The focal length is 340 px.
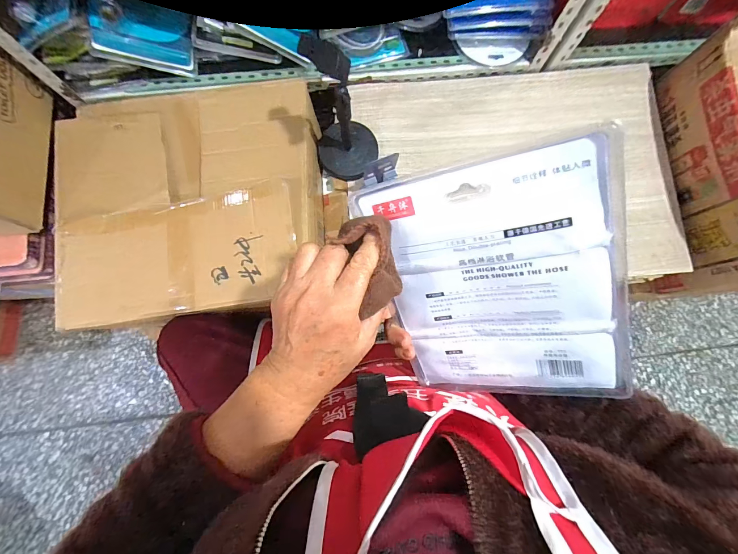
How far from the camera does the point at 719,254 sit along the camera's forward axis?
57.6 centimetres

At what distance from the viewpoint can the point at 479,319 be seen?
304 millimetres

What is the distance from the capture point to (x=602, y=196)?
0.725ft

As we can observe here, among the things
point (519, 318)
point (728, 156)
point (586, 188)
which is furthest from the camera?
point (728, 156)

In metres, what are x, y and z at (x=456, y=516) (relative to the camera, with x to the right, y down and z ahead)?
(0.043, 0.119, 0.168)

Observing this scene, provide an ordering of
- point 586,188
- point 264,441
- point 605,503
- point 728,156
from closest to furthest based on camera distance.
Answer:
1. point 605,503
2. point 586,188
3. point 264,441
4. point 728,156

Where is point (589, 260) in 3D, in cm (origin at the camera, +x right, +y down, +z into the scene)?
(15.7, -1.1, 24.1)

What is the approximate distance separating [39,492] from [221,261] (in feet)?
3.205

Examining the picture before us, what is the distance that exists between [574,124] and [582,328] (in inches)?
21.50

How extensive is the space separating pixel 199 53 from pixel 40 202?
382mm

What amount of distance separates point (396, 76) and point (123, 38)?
1.513 ft

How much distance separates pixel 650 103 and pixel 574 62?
0.161 metres

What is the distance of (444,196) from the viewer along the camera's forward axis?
0.257m

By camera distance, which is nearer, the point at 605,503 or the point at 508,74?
the point at 605,503

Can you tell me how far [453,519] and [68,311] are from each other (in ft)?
2.244

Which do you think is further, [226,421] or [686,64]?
[686,64]

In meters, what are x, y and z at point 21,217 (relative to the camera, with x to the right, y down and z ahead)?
(-0.566, -0.097, 0.554)

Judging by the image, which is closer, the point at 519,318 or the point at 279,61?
the point at 519,318

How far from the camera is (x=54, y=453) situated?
0.946 m

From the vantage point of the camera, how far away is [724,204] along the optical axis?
1.822ft

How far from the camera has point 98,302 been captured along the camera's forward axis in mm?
572

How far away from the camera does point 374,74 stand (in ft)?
2.134

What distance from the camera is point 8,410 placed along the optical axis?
959 mm
